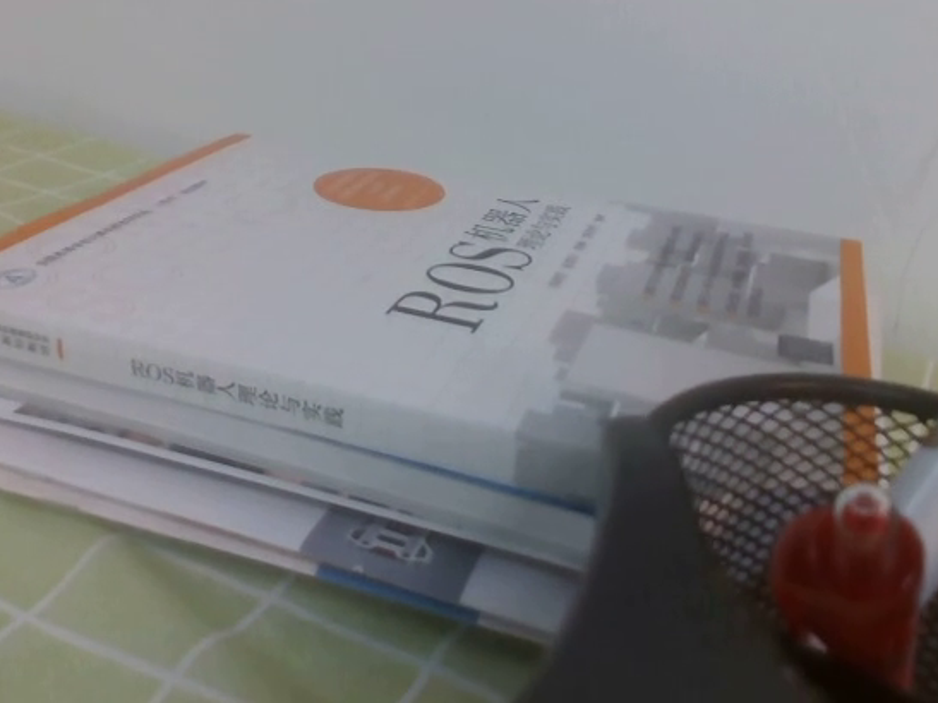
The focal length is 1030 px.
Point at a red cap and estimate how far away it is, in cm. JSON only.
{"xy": [844, 580], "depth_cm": 11.0}
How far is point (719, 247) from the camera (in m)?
0.37
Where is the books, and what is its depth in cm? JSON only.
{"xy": [333, 324], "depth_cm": 29.1}
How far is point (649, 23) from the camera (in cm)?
46.1
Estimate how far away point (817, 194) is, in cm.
45.4
